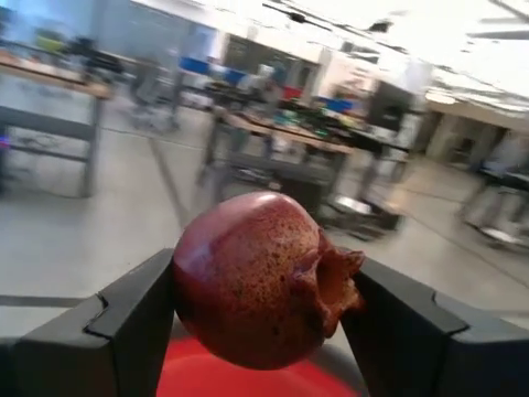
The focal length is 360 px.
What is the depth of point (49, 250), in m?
2.016
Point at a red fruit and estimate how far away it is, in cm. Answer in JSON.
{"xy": [266, 288], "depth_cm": 7.9}
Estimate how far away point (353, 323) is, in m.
0.089
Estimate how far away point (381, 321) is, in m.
0.077
